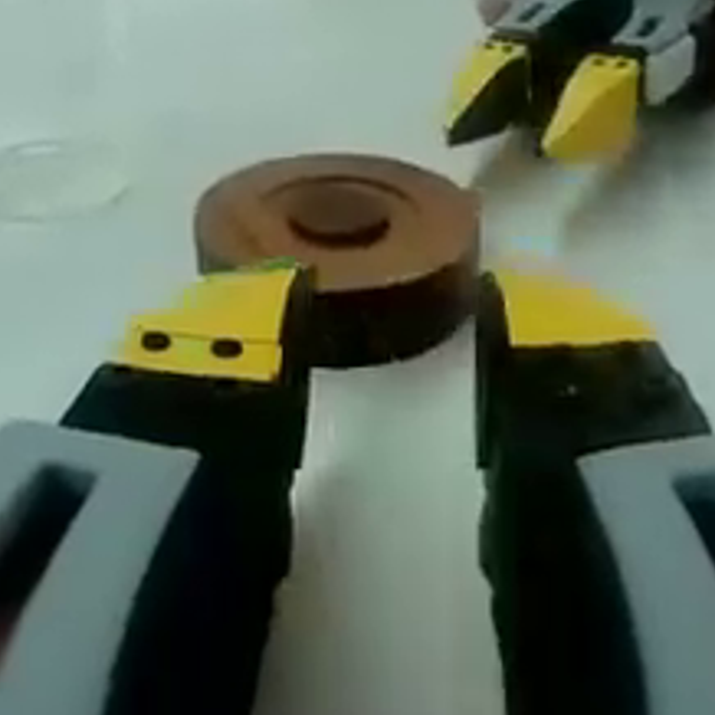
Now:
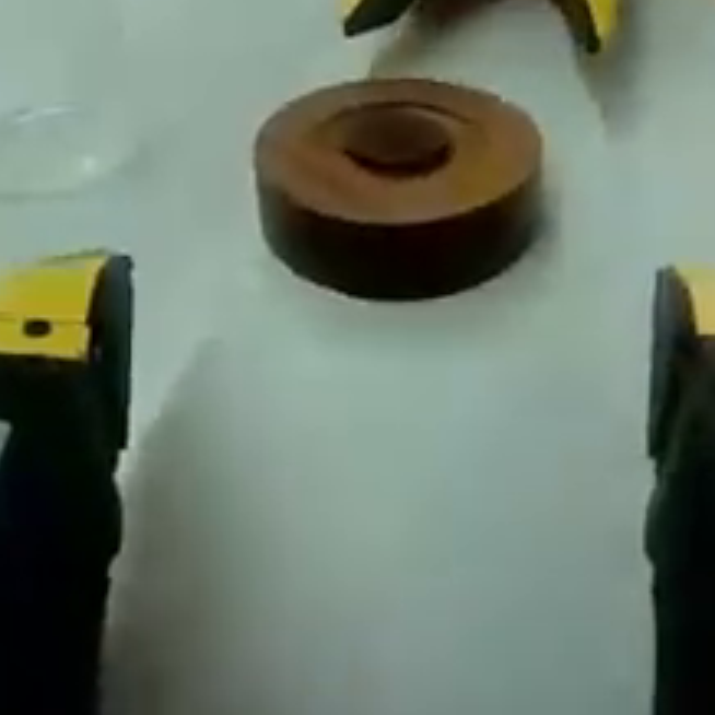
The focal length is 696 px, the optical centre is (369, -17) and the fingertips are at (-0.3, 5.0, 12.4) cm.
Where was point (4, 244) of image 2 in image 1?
out of view
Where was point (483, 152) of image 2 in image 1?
[417, 228]
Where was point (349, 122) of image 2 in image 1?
[294, 193]
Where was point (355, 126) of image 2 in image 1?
[300, 196]
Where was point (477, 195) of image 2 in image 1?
[409, 268]
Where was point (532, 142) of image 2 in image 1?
[469, 224]
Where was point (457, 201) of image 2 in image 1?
[388, 273]
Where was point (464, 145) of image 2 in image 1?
[399, 221]
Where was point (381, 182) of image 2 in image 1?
[315, 249]
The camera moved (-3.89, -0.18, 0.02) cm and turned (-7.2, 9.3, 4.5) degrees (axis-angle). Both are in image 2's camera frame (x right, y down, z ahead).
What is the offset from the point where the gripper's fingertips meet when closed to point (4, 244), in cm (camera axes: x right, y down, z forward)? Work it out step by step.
In image 1: out of view, so can't triangulate
Depth by eye ≈ 16.6 cm
Right of the camera ≈ -10.2 cm
Down from the camera ≈ 7.3 cm
Offset = (right, down, depth) - fingertips = (-10.2, 7.3, 16.6) - (-0.3, 5.0, 12.4) = (-9.9, 2.3, 4.2) cm
Between the fingers? no
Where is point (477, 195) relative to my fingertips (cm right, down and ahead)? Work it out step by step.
In image 1: (409, 268)
Lens distortion: noticeable, but triangulation still works here
With the camera's turn undone = (409, 268) rotated by (7.2, -9.3, -4.5) degrees = (314, 171)
Parallax in x = 314 - 477 = -163 px
Pixels from centre = 314 - 369 = -55 px
Depth = (focal length · move right - pixels from centre · move ahead) / parallax = (696 · (-3.89) - (-55) · 0.02) / (-163) = (-2707.44 - (-1.1)) / (-163) = -2706.34 / (-163) = 16.6 cm
Right of the camera ≈ 2.7 cm
Down from the camera ≈ 5.3 cm
Offset = (right, down, depth) - fingertips = (2.7, 5.3, 16.6) - (-0.3, 5.0, 12.4) = (3.0, 0.3, 4.2) cm
Between the fingers? no
